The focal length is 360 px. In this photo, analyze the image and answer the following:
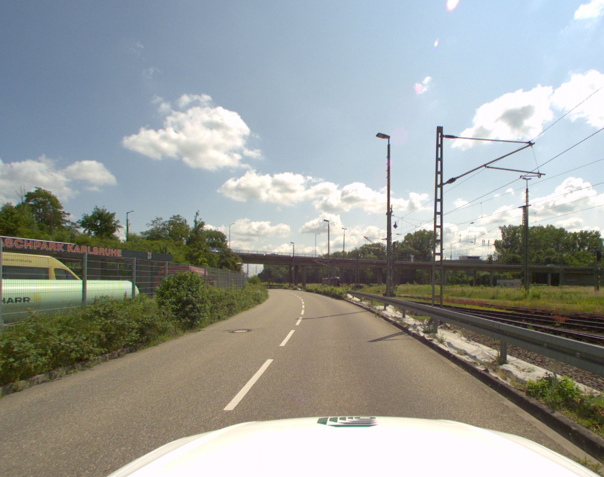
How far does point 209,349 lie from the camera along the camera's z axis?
8.46 m

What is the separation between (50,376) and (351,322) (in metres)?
8.95

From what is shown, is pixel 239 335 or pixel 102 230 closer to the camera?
pixel 239 335

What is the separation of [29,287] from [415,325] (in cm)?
1134

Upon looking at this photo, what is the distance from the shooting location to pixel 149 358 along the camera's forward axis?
773 cm

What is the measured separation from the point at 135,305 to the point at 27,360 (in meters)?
3.75

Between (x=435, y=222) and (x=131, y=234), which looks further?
(x=131, y=234)

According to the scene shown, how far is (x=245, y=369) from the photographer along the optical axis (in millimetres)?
6350

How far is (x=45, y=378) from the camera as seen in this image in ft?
20.2

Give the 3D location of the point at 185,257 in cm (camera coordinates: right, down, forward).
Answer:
(-2097, 377, 6882)

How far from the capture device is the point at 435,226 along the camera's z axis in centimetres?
1287

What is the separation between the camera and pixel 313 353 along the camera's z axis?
734cm

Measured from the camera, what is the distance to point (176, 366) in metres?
6.75

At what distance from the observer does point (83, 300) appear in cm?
1214

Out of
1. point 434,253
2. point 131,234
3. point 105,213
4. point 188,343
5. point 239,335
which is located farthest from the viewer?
point 105,213

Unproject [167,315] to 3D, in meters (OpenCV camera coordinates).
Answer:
(-3.73, 2.18, 10.38)

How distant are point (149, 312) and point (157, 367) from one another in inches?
134

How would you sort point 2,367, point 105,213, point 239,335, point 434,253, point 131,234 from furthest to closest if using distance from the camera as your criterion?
point 105,213 > point 131,234 > point 434,253 > point 239,335 > point 2,367

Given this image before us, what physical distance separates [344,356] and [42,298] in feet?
30.2

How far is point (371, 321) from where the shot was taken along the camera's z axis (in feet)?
43.2

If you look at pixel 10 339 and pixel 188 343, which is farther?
pixel 188 343

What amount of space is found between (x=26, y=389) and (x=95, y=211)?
76.8 meters

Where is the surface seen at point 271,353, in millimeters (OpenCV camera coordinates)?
(-646, 2478, 7681)
